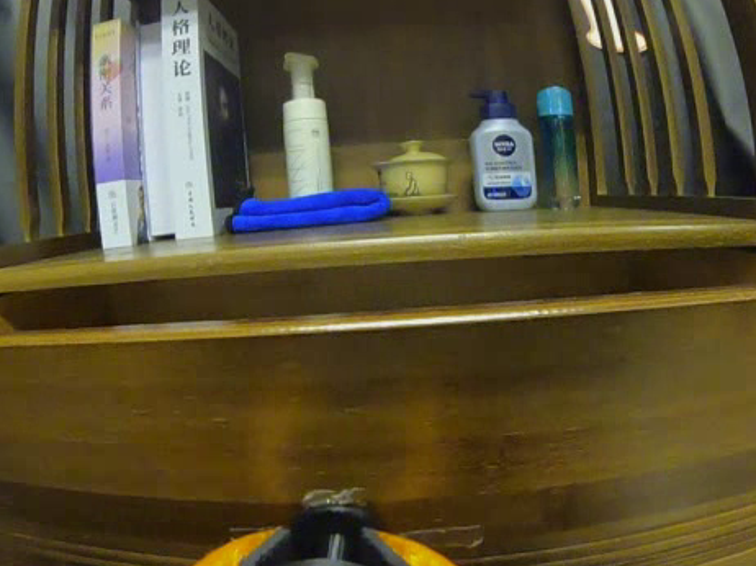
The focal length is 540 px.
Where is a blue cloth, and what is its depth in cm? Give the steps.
Position in the image: (337, 206)
Edges: (232, 216), (389, 202)
Size in the image = √((389 - 232)² + (216 - 202)²) = 158 px
True size ≈ 13.3 cm
Distance from the camera = focal length · true size / size in the image = 540 · 13.3 / 158 = 45.5 cm
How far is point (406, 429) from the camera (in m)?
0.139
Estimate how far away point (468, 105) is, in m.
0.558
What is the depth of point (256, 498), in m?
0.147
